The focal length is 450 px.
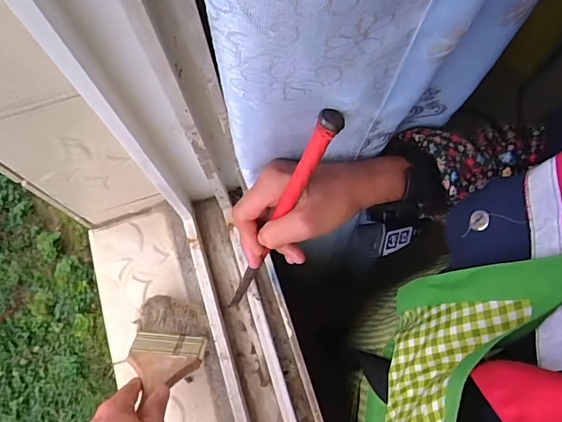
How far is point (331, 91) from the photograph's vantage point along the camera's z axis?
0.271 meters

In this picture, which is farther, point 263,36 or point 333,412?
point 333,412

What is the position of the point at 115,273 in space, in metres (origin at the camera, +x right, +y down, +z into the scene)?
(-0.188, 0.071, 0.518)

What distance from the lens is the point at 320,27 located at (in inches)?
8.07

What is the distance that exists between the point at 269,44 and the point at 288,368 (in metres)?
0.345

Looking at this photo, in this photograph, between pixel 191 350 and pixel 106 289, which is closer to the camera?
pixel 191 350

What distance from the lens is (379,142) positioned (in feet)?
1.213

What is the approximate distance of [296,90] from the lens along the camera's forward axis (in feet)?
0.863

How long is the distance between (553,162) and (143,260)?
41.3 centimetres

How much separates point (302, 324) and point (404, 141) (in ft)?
3.358

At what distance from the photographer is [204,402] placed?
1.534 feet

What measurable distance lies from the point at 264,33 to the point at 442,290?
0.669 ft

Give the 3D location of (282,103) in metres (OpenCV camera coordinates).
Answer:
(0.001, -0.065, 0.275)

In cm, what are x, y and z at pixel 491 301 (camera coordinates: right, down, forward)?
(12.7, 5.5, 27.3)

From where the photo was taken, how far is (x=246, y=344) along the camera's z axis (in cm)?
47.2

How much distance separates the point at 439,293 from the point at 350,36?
0.183 meters

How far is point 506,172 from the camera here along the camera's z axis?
1.276ft

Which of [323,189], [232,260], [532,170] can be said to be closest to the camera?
[532,170]

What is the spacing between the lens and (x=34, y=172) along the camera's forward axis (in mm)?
394

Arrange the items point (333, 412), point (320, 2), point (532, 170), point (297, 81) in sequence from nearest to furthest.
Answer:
point (320, 2)
point (297, 81)
point (532, 170)
point (333, 412)

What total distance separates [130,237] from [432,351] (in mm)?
363

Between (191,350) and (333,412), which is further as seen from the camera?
(333,412)

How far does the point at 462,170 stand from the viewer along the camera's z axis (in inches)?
15.07
